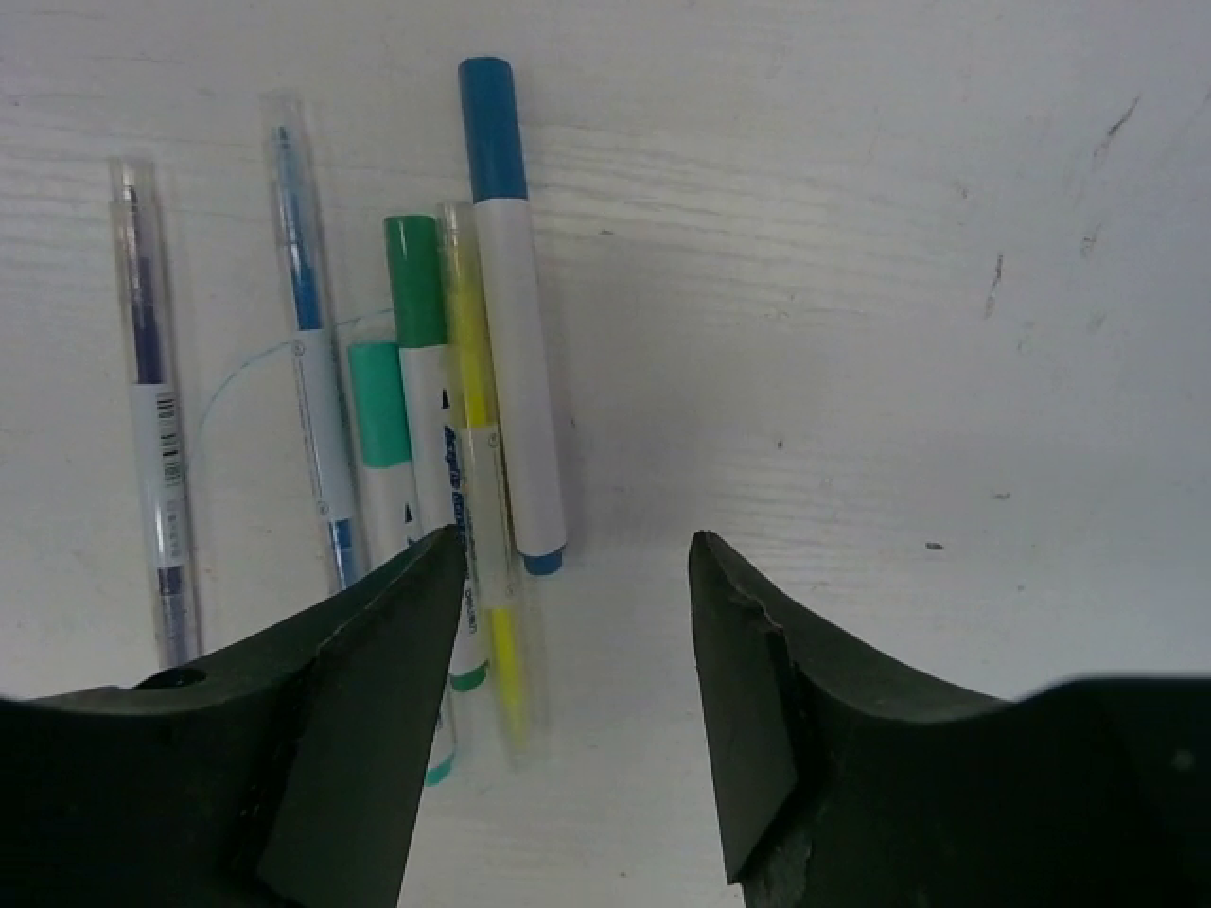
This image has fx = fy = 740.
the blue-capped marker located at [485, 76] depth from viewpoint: 0.16m
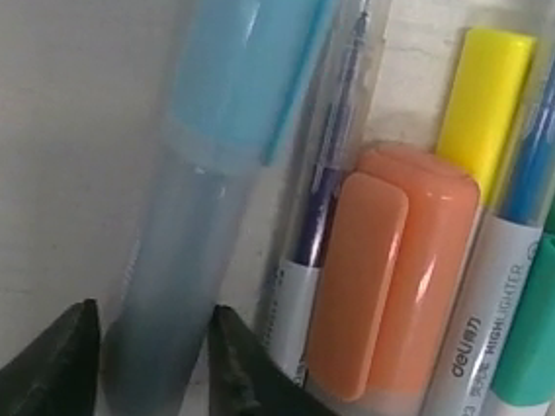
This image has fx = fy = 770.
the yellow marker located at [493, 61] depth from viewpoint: 0.13m
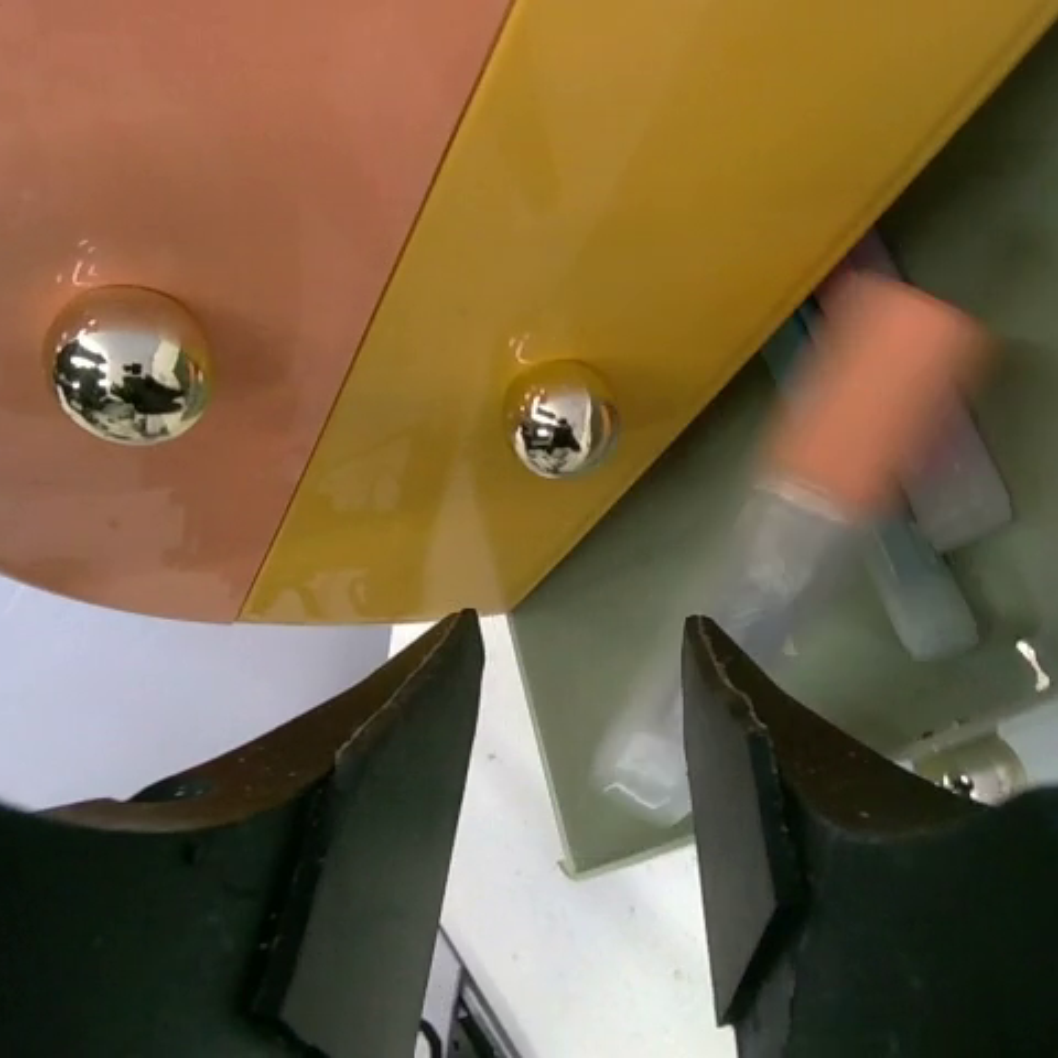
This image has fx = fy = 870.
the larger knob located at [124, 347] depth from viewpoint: 0.12m
